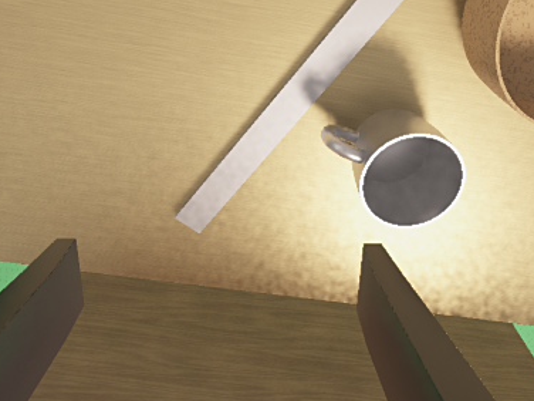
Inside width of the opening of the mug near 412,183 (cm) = 6.8
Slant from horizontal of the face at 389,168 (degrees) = 0
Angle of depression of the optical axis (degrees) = 61
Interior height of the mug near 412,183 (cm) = 5.9
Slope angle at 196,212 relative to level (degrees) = 0
